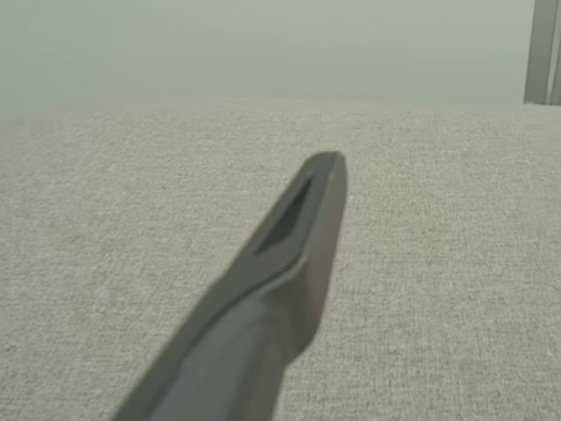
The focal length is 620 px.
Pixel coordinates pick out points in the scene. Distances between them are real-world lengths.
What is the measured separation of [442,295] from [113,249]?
0.179 m

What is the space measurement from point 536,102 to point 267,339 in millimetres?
819

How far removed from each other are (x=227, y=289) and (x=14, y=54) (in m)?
0.918

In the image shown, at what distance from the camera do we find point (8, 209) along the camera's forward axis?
0.417 meters

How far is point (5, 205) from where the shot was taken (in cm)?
42.0

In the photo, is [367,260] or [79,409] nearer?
[79,409]

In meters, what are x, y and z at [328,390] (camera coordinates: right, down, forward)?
(0.021, 0.074, 0.266)

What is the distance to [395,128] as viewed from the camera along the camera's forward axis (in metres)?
0.455

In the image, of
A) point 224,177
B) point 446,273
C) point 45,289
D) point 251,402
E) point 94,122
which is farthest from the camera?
point 94,122

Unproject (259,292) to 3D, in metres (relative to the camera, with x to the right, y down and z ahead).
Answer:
(-0.002, 0.010, 0.081)

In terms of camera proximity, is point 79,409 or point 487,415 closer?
point 487,415

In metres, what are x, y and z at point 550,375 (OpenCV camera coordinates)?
(0.115, 0.072, 0.252)

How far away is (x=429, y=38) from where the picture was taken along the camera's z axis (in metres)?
0.781

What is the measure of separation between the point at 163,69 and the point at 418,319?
67.4 cm

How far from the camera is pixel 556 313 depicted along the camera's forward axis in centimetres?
27.8

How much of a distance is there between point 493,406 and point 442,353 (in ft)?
0.110

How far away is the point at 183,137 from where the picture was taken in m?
0.474

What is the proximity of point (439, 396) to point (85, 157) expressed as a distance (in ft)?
1.008

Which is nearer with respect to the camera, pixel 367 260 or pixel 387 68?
pixel 367 260

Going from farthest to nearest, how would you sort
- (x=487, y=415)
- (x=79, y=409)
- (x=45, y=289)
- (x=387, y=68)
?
(x=387, y=68)
(x=45, y=289)
(x=79, y=409)
(x=487, y=415)

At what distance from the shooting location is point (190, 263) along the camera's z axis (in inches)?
13.51

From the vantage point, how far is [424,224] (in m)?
0.346

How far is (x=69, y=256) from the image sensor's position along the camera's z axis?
363 mm
